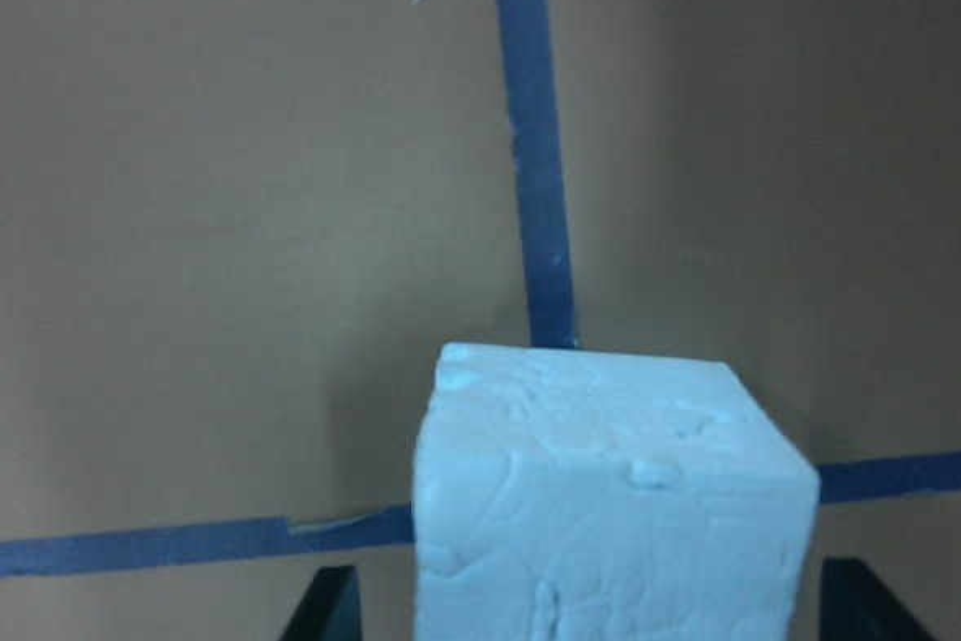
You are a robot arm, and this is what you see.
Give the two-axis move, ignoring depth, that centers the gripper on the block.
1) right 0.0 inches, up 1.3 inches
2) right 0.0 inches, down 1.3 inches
1
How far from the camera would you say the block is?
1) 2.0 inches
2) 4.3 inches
2
